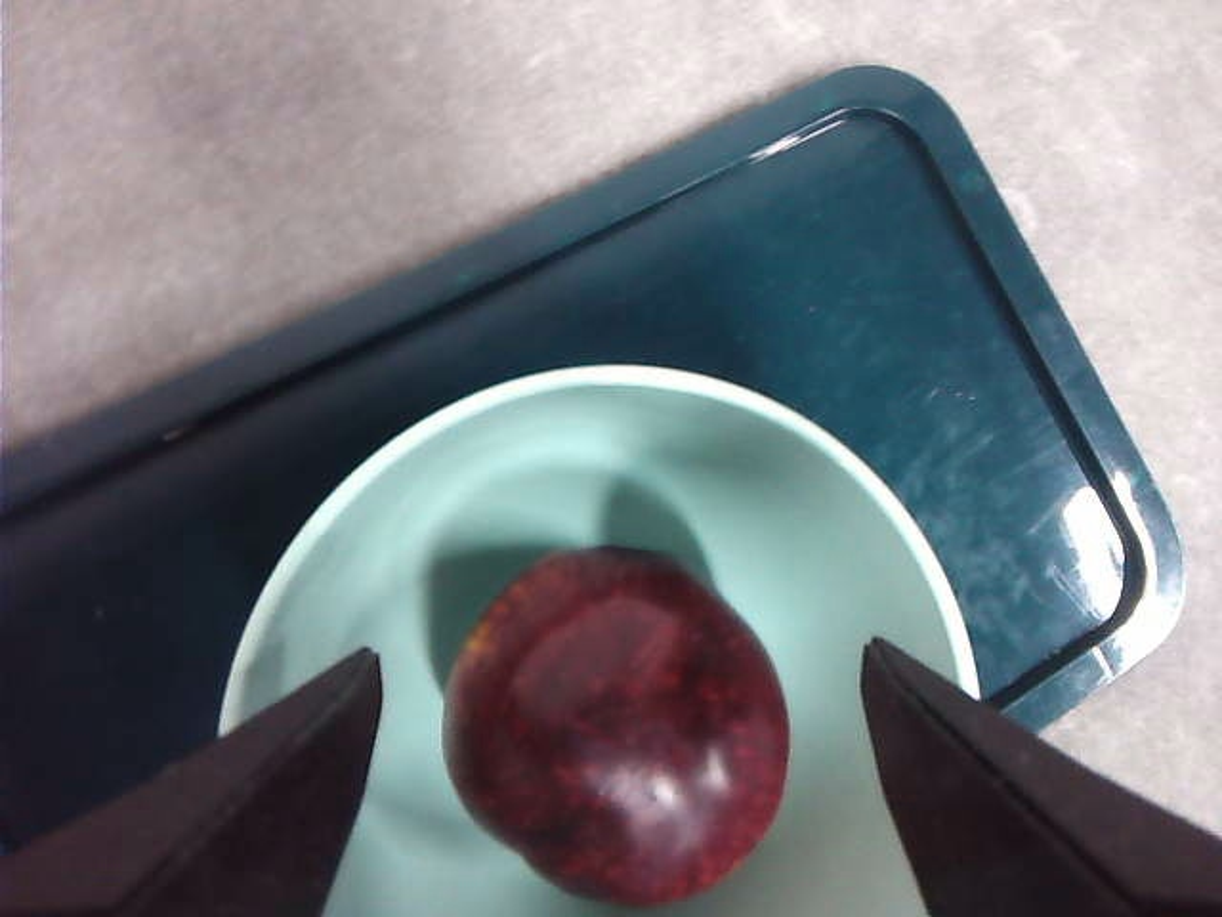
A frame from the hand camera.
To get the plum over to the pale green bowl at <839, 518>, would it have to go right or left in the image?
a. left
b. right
b
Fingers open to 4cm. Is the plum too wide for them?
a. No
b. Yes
b
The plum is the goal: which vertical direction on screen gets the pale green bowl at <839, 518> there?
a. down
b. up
a
